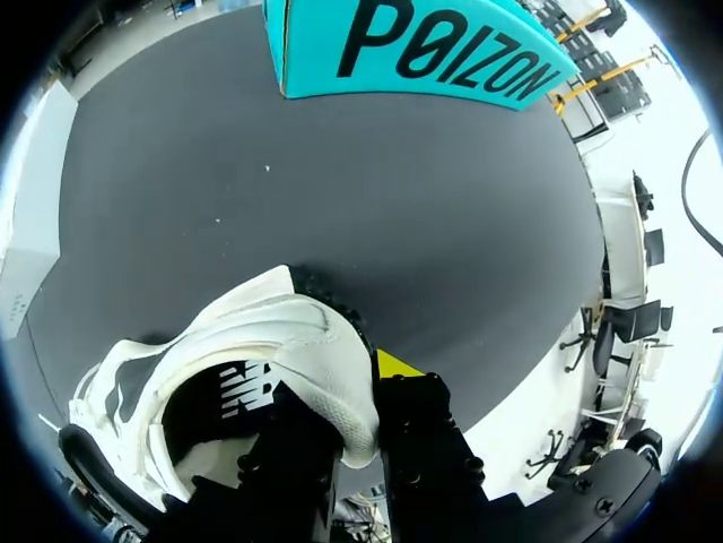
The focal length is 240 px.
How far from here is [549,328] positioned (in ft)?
0.915

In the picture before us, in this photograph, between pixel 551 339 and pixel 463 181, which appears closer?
pixel 463 181

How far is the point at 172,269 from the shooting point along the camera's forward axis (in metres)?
0.155

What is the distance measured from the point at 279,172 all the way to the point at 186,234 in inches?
3.81

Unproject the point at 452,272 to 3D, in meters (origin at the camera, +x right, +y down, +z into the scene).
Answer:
(0.088, 0.005, 0.225)

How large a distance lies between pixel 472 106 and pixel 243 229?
1.072 ft

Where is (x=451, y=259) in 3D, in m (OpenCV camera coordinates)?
(0.087, -0.007, 0.226)

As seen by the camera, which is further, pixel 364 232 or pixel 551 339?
pixel 551 339

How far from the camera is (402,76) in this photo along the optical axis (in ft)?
0.632

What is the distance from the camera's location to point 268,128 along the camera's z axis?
183mm

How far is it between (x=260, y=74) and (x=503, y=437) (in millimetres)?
2150

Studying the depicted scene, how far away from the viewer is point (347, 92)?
203mm

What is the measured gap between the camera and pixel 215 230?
16.8 centimetres

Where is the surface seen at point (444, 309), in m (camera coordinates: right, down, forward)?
(0.079, 0.041, 0.221)

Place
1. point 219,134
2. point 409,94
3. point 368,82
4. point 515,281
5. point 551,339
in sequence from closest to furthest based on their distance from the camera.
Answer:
point 219,134
point 368,82
point 409,94
point 515,281
point 551,339

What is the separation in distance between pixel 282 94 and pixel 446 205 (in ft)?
0.663

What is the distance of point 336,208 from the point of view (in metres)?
0.197

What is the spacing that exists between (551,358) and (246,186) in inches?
84.72

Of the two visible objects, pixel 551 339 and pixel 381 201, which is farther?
pixel 551 339

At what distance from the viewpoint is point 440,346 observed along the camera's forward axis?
21.8cm

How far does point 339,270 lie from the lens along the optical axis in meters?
0.195

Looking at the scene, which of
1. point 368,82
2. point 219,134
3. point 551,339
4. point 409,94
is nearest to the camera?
point 219,134

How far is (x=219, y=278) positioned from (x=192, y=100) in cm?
20.1
